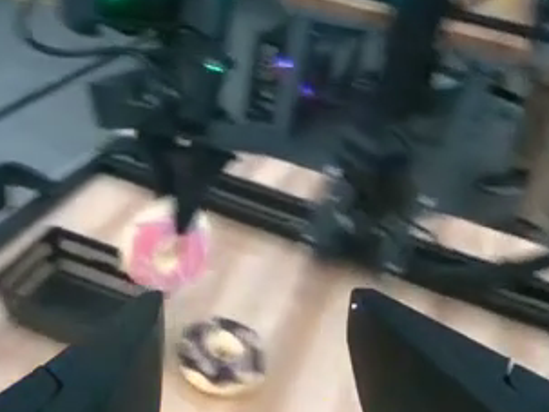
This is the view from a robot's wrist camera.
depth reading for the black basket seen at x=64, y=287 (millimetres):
631
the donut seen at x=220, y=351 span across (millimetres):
80
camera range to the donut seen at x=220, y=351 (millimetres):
552
